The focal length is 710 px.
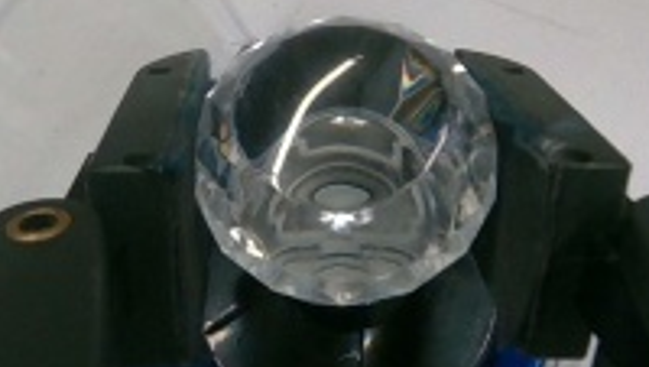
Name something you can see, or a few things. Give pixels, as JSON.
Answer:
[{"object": "stamp", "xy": [345, 173]}]

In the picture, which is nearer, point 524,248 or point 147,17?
point 524,248

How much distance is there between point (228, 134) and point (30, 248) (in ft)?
0.08

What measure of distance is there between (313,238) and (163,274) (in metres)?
0.02

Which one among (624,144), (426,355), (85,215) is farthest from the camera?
(624,144)

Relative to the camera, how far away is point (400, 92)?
86 mm

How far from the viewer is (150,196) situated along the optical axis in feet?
0.26

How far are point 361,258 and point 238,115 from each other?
0.02m

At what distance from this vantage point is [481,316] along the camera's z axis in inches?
4.28

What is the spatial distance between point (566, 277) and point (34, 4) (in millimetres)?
160

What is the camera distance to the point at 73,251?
72 mm

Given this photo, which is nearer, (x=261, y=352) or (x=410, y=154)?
(x=410, y=154)

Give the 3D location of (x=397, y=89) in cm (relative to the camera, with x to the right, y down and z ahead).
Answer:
(0.9, -1.1, 8.6)

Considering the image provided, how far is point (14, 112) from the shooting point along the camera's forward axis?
0.17 meters

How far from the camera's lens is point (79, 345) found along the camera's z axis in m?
0.06

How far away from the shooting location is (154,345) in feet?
0.28

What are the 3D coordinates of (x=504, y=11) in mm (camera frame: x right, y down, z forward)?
(47, -45, 184)

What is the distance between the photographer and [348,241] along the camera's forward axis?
0.08 metres
